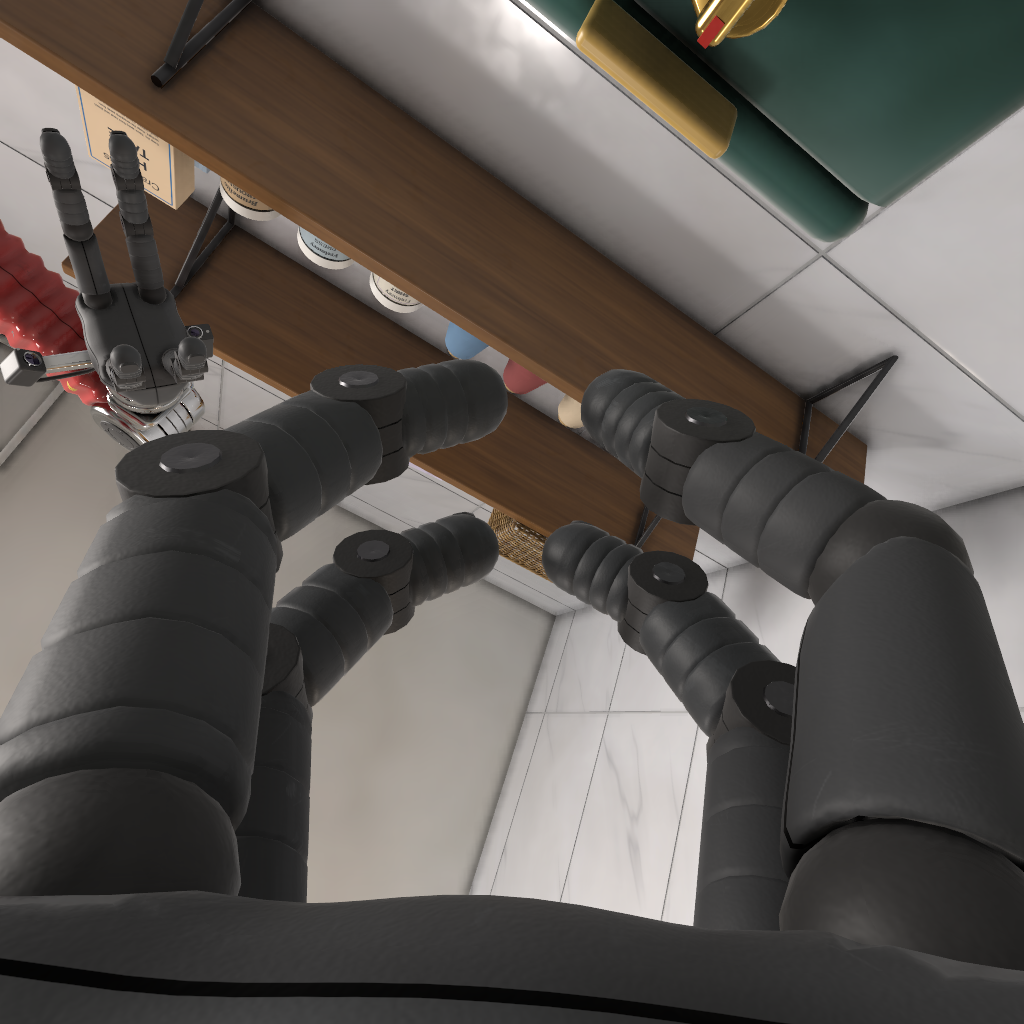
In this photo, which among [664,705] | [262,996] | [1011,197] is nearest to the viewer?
[262,996]

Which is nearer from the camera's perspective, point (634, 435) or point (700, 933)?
point (700, 933)

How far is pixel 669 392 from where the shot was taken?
111 millimetres

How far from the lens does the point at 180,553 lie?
6.3 cm

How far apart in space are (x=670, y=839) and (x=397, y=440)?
1.15m

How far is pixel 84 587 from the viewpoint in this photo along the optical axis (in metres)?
0.06

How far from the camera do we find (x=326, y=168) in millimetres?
586

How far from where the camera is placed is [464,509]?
144.6 cm

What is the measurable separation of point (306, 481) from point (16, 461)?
5.585ft

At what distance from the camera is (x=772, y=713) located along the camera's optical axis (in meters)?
0.10

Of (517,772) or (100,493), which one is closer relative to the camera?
(100,493)

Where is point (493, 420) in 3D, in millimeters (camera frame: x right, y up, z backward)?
(-4, 17, -118)

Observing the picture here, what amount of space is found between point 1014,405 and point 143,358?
0.89 meters

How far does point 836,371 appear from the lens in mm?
758

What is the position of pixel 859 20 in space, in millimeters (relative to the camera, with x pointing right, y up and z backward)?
(68, 96, -121)

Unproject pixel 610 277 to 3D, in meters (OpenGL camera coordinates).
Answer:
(0.114, 0.270, -0.715)

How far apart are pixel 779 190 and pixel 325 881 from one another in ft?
5.42

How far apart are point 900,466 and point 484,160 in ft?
2.23

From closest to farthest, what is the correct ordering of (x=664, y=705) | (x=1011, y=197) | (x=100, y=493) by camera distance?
1. (x=1011, y=197)
2. (x=664, y=705)
3. (x=100, y=493)

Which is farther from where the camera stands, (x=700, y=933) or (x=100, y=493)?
(x=100, y=493)

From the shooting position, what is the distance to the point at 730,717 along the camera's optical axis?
0.10 m

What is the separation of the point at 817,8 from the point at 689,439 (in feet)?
0.32

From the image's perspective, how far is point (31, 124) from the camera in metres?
0.84
